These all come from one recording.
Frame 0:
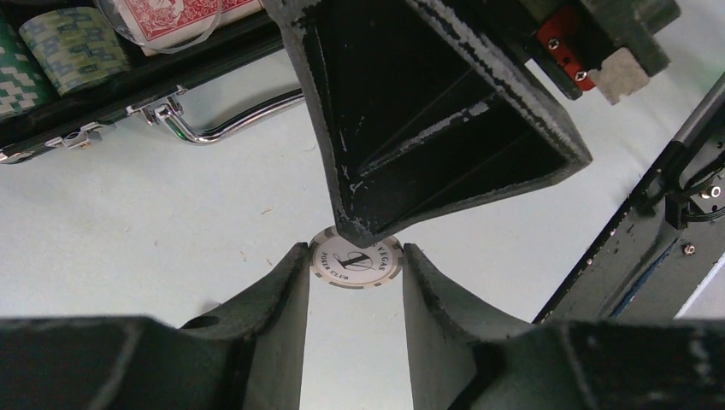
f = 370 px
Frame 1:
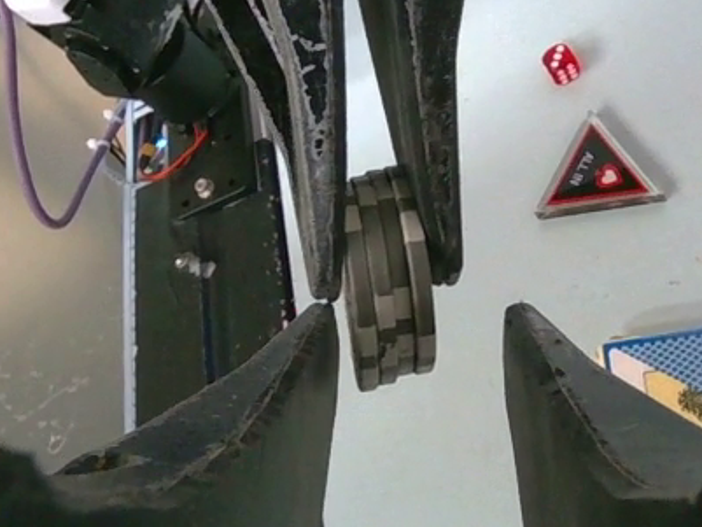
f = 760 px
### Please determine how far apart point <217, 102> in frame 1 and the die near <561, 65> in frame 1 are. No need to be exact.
About 26 centimeters

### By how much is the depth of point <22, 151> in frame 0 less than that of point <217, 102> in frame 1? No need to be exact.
37 centimeters

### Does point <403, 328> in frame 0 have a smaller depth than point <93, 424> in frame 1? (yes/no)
Yes

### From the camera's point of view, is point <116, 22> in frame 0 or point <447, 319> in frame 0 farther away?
Point <116, 22> in frame 0

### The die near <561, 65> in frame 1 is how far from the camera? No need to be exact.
About 43 centimeters

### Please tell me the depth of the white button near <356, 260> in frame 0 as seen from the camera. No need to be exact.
About 15 centimeters

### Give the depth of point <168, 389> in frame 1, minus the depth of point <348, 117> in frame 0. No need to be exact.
41 centimeters

